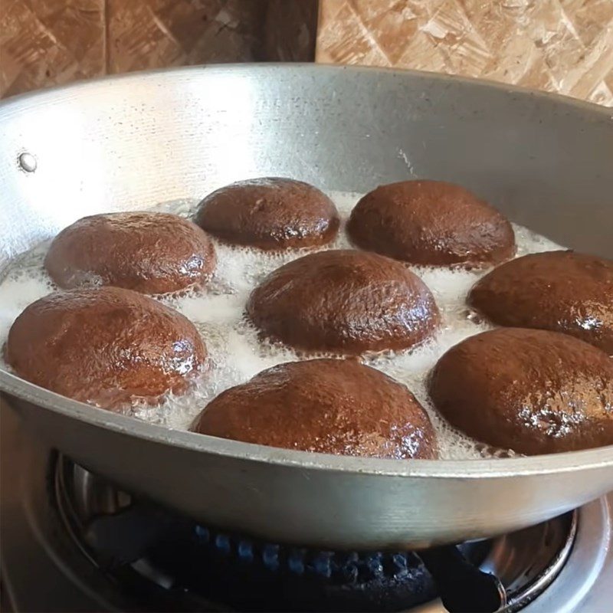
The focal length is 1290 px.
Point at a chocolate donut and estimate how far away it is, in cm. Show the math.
Location: (323, 412)
Edges: (208, 405), (429, 419)
Apparent size = √((429 − 208)² + (419 − 405)²) = 221 px
Actual size ≈ 8.3 cm
Distance = focal length × actual size / apparent size = 1290 × 8.3 / 221 = 48.4 cm
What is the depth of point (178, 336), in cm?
54.2
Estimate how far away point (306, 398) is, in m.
0.482
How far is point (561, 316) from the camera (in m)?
0.580
